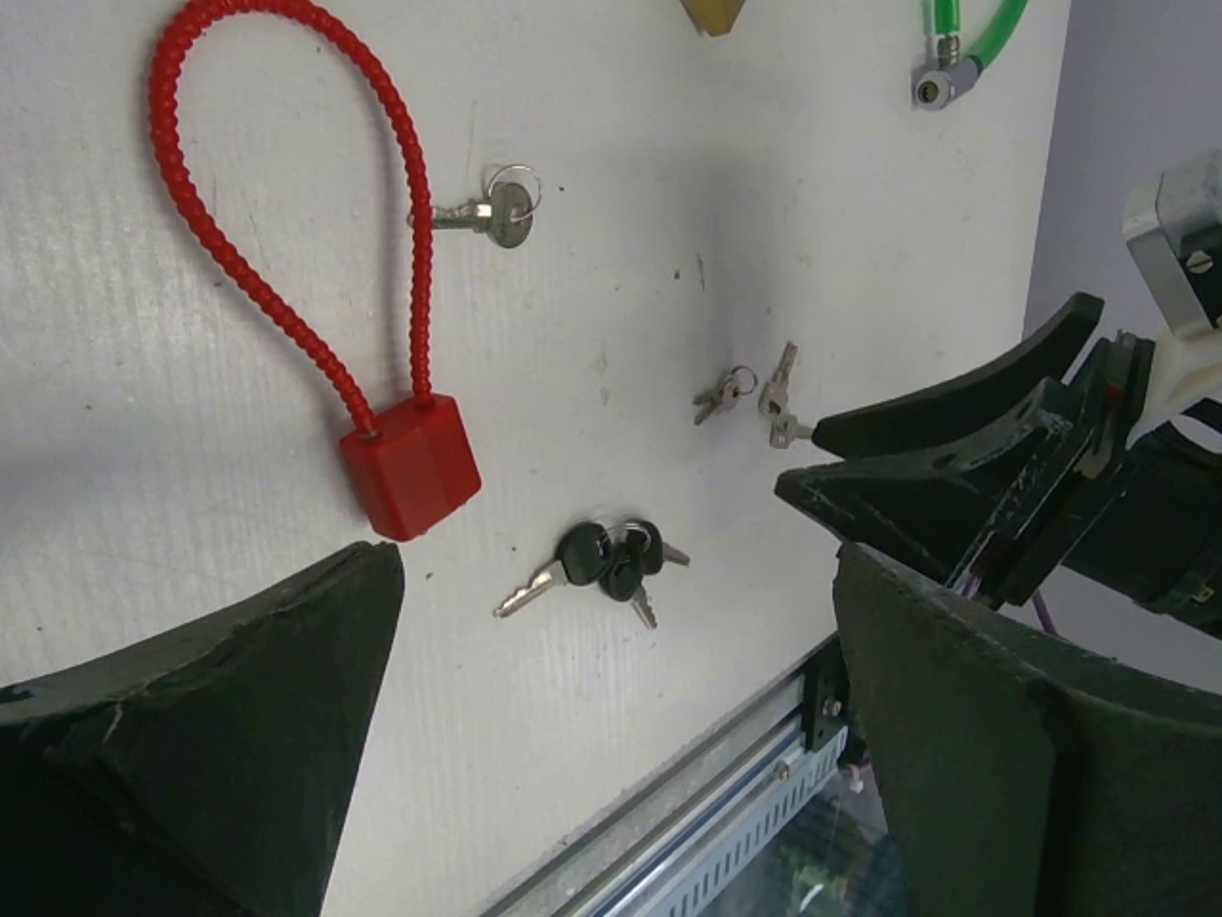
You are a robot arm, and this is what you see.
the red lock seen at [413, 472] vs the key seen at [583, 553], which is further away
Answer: the key
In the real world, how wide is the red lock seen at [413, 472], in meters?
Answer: 0.034 m
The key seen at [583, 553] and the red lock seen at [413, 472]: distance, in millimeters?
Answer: 94 mm
